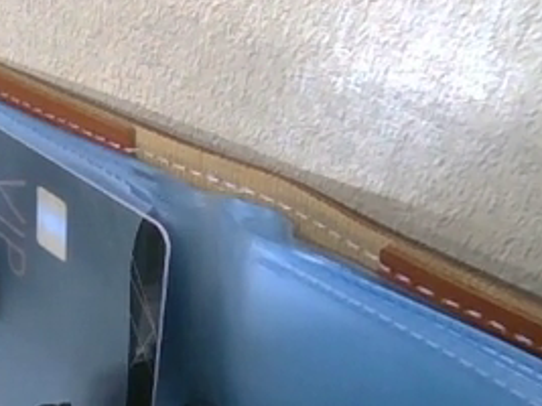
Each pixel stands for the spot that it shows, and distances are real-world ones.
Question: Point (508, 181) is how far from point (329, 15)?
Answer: 1.1in

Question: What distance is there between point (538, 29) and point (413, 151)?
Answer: 0.8in

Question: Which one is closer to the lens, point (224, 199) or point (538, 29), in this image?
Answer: point (538, 29)

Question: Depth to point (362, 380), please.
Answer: 4.7in

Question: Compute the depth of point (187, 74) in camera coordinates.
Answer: 5.0in

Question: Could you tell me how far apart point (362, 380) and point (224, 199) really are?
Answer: 1.2in

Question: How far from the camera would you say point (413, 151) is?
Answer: 4.3in

